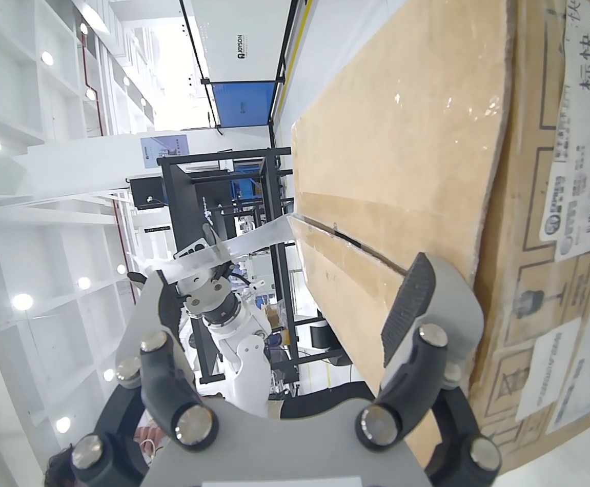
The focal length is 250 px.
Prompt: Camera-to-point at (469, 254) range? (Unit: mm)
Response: 82

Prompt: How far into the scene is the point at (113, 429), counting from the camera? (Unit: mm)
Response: 62

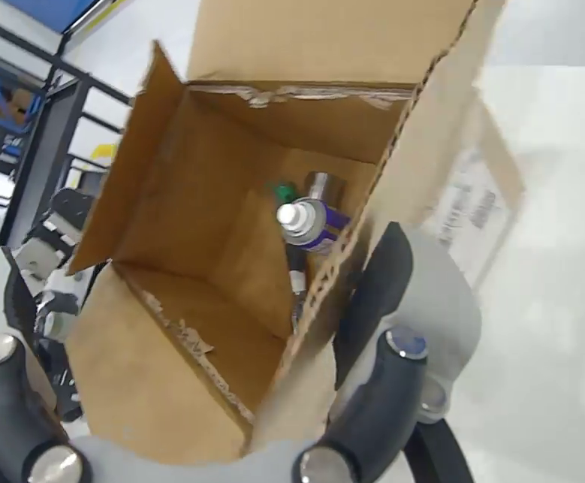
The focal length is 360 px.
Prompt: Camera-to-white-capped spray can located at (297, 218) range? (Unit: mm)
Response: 311

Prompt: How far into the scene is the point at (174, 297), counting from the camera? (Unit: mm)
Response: 396

